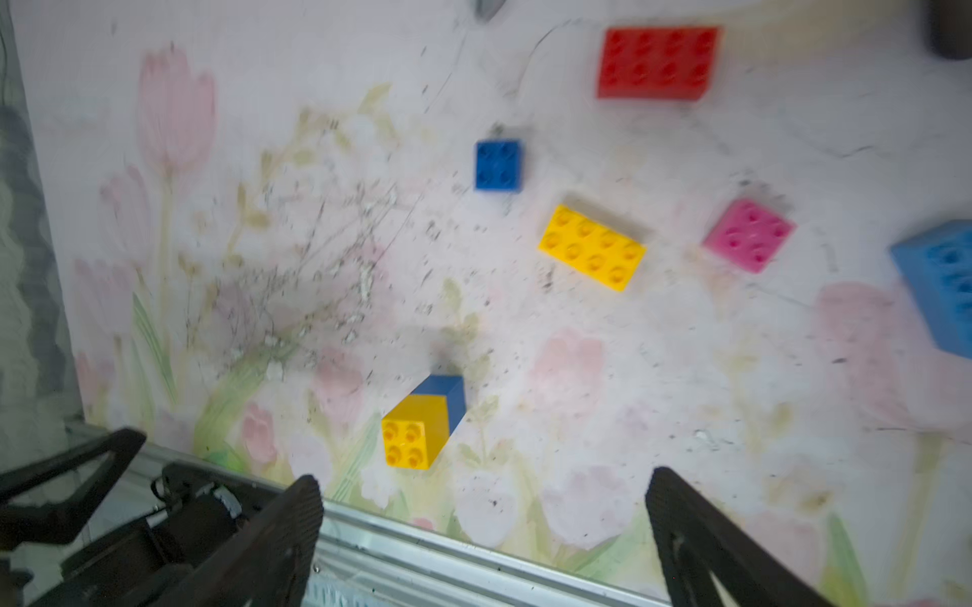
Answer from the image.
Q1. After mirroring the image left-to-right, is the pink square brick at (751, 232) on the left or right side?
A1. left

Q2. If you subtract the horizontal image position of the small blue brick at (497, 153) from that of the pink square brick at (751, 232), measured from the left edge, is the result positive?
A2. yes

